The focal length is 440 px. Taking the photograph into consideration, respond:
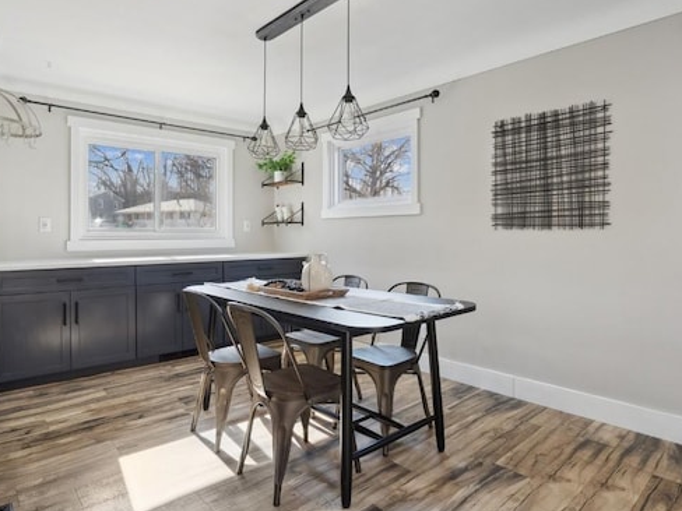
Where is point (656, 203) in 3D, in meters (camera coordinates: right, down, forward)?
(1.76, -0.29, 2.41)

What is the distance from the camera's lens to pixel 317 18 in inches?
106

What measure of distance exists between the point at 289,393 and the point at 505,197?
205cm

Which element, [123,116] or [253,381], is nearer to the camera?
[253,381]

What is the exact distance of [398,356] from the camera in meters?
2.43

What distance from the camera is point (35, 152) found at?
381cm

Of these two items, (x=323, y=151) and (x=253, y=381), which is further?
(x=323, y=151)

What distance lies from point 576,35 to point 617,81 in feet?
1.32

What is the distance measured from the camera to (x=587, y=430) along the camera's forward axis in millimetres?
2528

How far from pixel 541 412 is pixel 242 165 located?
3859 millimetres

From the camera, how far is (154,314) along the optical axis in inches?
152

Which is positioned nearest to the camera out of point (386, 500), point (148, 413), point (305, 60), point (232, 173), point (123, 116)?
point (386, 500)

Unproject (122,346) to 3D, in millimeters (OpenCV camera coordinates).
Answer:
(-1779, 748, 3711)

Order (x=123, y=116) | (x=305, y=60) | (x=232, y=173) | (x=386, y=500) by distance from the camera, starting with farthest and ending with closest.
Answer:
(x=232, y=173), (x=123, y=116), (x=305, y=60), (x=386, y=500)

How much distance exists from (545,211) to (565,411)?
4.26 ft

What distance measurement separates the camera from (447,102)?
342 centimetres

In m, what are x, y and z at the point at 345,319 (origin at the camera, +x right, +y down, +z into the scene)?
(0.02, 0.28, 1.92)

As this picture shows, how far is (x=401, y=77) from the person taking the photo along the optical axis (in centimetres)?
363

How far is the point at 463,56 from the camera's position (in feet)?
10.5

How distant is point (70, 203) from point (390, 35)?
304 cm

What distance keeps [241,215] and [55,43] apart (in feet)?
7.71

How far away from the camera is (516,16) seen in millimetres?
2609

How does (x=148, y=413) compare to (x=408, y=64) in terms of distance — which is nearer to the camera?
(x=148, y=413)
